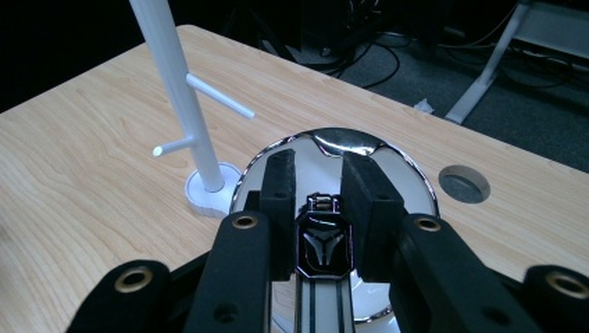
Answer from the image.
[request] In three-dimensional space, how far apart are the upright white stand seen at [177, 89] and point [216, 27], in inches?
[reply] ~49.5 inches
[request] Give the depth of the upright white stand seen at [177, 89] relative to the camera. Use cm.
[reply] ~20.9 centimeters
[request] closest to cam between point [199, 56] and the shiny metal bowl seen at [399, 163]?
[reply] the shiny metal bowl seen at [399, 163]
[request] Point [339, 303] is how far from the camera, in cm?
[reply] ~7.9 centimeters
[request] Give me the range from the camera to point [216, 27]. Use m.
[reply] ~1.307 meters
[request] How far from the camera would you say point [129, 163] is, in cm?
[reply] ~34.6 centimeters
